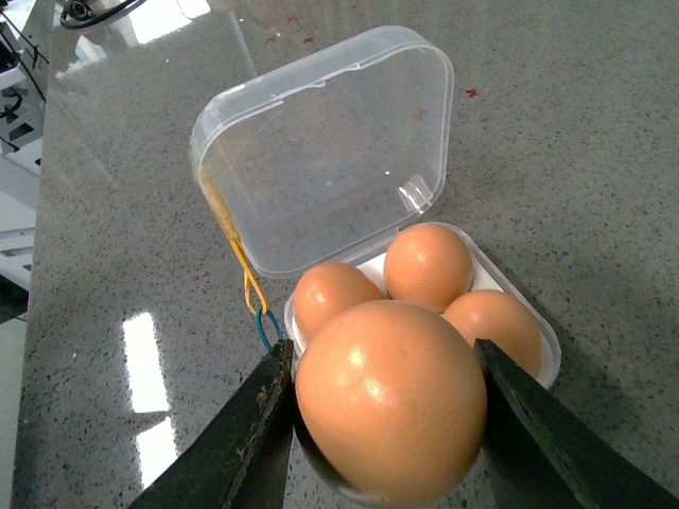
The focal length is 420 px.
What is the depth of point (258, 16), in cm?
57.4
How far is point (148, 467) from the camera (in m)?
0.208
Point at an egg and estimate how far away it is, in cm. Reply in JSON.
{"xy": [389, 386], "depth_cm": 7.6}
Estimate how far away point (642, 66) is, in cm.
32.6
